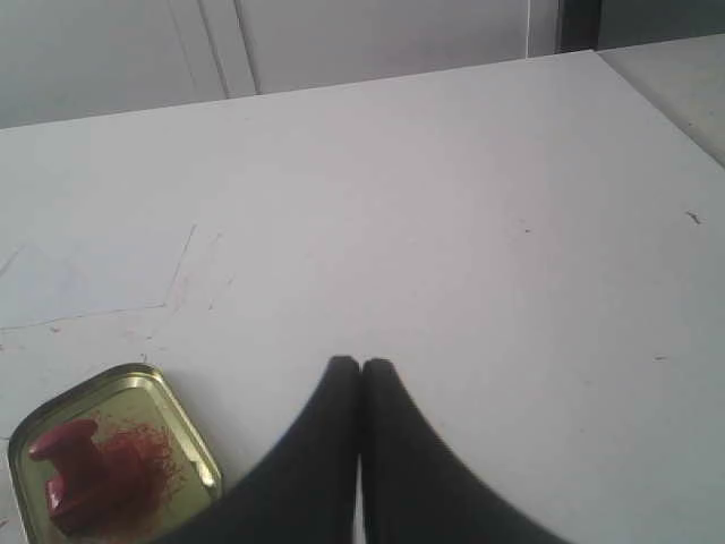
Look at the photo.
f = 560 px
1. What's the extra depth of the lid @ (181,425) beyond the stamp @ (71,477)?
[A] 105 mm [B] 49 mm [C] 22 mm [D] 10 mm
B
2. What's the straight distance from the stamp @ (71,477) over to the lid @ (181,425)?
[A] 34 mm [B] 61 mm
B
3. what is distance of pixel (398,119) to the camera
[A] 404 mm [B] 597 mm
B
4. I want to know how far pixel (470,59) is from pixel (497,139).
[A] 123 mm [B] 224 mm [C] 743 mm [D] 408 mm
D
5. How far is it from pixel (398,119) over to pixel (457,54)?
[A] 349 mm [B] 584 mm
A
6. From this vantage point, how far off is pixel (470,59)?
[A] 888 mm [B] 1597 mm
A
